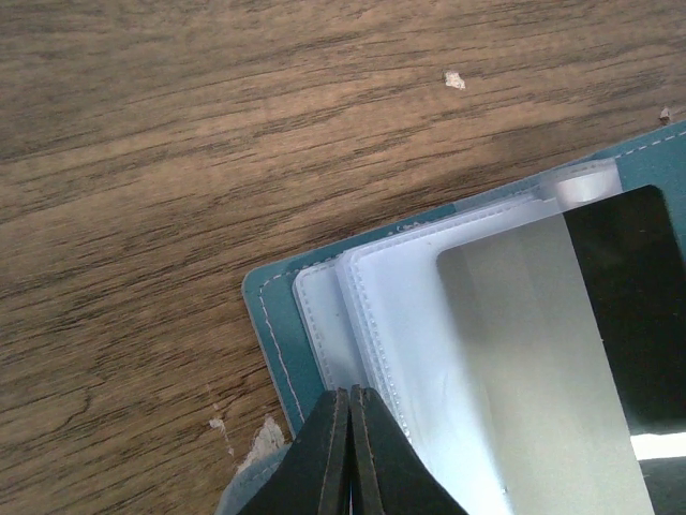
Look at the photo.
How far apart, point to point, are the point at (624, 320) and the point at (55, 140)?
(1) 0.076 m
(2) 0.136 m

(2)

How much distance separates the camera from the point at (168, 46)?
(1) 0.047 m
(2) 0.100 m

(2)

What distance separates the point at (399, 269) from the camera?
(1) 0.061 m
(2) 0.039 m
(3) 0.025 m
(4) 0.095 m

(4)

